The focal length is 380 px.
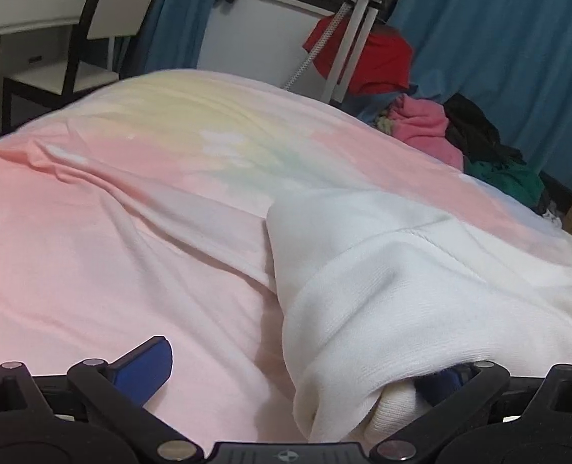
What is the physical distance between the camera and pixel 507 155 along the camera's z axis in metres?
1.329

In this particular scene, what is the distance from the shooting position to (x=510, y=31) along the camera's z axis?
1373 mm

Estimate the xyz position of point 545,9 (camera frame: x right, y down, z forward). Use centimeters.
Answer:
(123.9, -109.5, 124.7)

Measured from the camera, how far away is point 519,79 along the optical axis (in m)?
1.478

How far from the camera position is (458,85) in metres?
1.562

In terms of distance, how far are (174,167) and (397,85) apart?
3.991 ft

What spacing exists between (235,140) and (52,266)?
0.297m

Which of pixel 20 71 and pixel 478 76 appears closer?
pixel 20 71

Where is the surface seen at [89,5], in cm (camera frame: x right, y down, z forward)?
(-63.8, -75.2, 94.6)

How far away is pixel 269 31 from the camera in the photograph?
65.25 inches

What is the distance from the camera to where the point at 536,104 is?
4.927ft

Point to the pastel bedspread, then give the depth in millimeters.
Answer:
[108,222], 249 millimeters

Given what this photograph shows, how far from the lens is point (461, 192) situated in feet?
1.986

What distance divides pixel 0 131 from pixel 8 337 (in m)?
1.628

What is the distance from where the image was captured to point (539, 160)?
1.615m

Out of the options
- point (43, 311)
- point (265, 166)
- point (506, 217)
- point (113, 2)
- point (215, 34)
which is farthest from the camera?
point (215, 34)

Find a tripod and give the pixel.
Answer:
(355, 17)

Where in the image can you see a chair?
[103, 17]

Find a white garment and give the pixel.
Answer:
(411,282)

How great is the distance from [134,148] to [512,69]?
5.962 ft

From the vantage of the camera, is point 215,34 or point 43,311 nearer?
point 43,311
